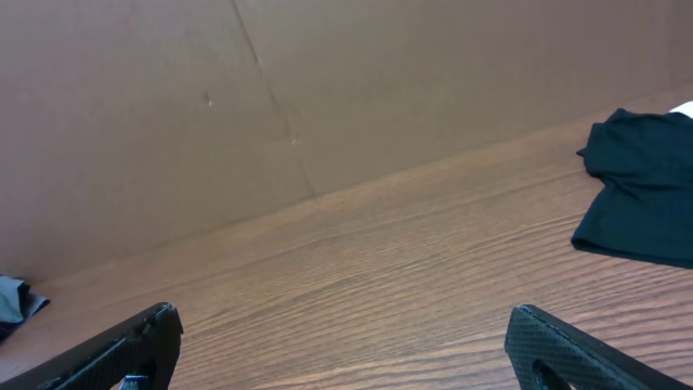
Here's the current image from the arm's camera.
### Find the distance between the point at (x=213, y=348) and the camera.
I'd say 38.6 cm.

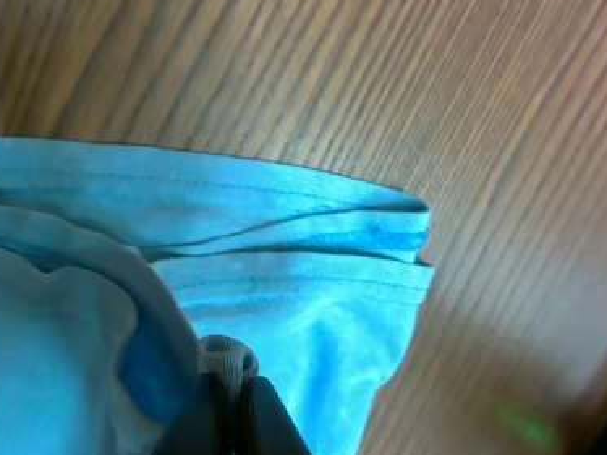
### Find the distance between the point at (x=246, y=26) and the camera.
I'd say 15.3 cm.

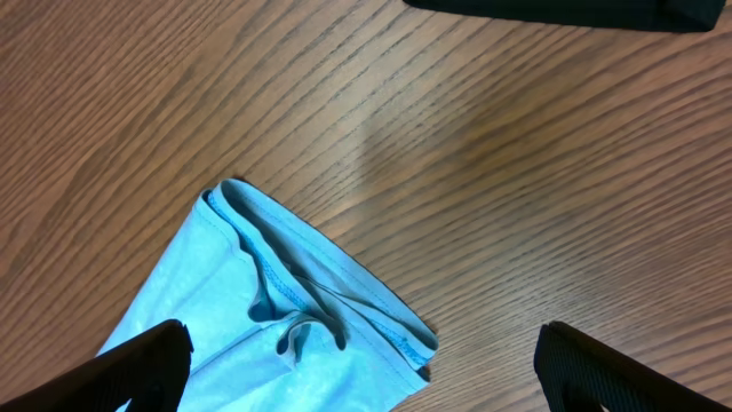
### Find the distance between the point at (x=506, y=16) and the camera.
I'd say 18.1 cm.

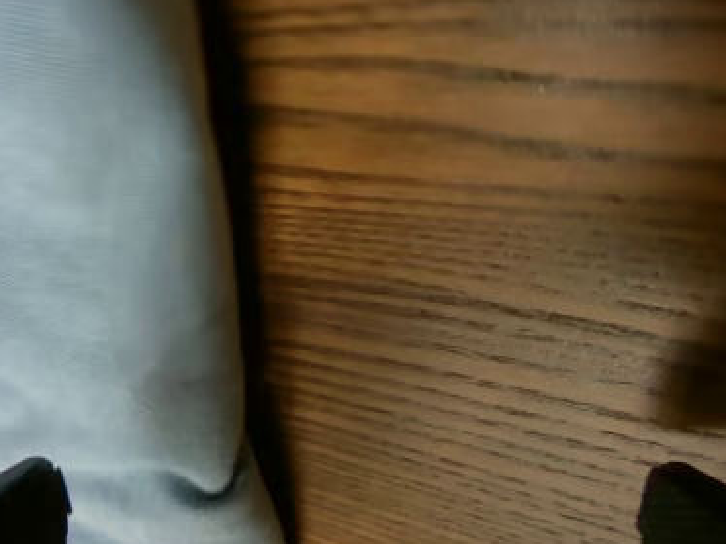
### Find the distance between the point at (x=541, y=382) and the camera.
I'd say 11.4 cm.

